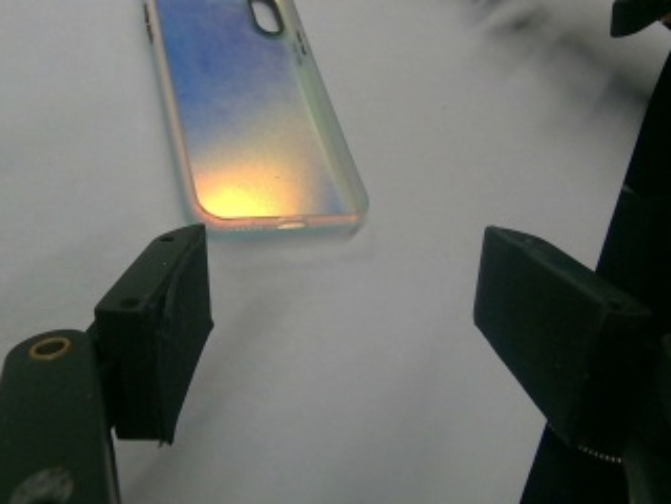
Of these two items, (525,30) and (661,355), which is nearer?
(661,355)

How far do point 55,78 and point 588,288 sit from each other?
0.185 metres

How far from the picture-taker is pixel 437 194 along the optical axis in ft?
0.738

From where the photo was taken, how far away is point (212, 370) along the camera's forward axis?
5.57 inches

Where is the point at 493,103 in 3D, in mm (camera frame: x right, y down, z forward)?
(95, -90, 285)

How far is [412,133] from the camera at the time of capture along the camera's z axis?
0.238 metres

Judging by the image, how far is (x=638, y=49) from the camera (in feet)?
1.387

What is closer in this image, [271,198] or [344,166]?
[271,198]

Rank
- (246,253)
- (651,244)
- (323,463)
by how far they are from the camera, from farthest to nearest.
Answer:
(651,244), (246,253), (323,463)

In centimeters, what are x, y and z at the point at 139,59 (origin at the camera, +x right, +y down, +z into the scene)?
(-8.3, -8.1, 18.5)

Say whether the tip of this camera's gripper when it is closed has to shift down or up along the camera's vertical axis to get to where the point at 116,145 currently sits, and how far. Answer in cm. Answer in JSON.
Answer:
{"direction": "up", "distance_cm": 4.1}

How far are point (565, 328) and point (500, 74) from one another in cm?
26.6

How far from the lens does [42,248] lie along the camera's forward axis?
5.31 inches

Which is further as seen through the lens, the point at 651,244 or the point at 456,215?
the point at 651,244

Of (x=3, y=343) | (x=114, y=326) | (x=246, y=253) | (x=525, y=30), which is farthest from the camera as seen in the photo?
(x=525, y=30)

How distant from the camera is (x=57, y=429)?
51 millimetres

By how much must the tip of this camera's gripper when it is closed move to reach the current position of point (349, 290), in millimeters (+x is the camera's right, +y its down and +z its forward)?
(4, 13, 65)

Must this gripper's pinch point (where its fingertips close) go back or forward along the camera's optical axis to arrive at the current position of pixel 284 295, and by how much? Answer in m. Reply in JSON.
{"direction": "forward", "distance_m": 0.053}

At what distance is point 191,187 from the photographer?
168 millimetres

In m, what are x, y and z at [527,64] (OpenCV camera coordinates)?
(0.132, -0.130, 0.326)

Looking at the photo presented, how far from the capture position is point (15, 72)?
15.8cm

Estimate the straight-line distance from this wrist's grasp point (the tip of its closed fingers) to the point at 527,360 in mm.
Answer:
46

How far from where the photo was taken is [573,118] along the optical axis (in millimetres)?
317

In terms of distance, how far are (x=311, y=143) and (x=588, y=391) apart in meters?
0.155

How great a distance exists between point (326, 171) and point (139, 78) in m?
0.087

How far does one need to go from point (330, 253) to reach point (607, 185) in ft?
0.683
